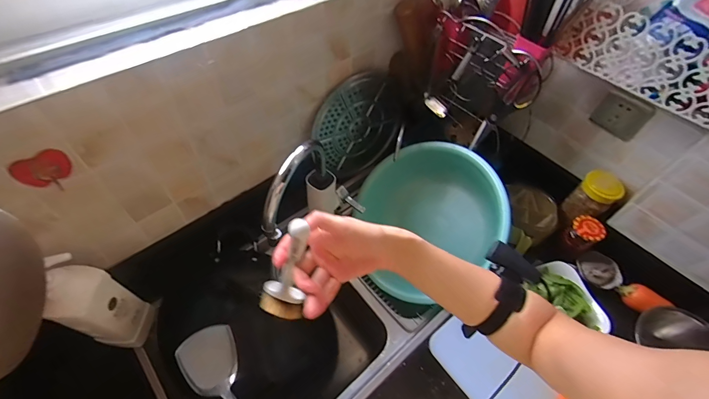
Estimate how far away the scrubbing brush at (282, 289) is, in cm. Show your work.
Edge pixels: (297, 218), (279, 317)
Actual span parallel to the image plane: about 12.5 cm
Span in the image = sqrt((297 - 279)^2 + (317 - 218)^2) = 101 px
Focal length: about 350 px
Distance from the camera = focal length * actual span / span in the image = 350 * 12.5 / 101 = 43.3 cm
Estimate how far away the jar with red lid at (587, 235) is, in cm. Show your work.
Edge pixels: (563, 234), (607, 234)
Actual span parallel to the image plane: about 10.0 cm
Span in the image = 607 - 563 = 44 px
Distance from the camera = focal length * actual span / span in the image = 350 * 10.0 / 44 = 79.5 cm
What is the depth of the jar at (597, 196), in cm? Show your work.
Edge pixels: (563, 219), (618, 177)
Actual span parallel to the image plane: about 16.3 cm
Span in the image = sqrt((618 - 563)^2 + (219 - 177)^2) = 69 px
Distance from the camera = focal length * actual span / span in the image = 350 * 16.3 / 69 = 82.7 cm
